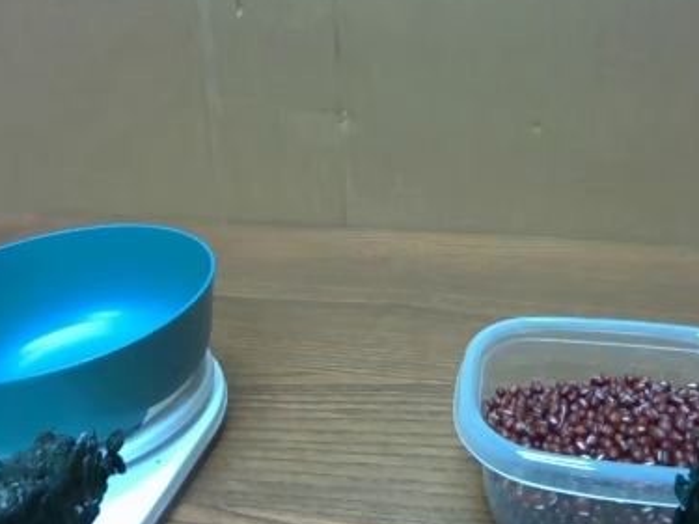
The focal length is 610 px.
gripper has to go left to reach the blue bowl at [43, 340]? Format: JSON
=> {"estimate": true}
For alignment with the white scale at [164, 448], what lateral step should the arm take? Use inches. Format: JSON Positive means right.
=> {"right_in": -5.0}
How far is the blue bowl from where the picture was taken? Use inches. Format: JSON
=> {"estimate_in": 15.0}
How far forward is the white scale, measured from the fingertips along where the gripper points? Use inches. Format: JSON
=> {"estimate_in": 7.0}
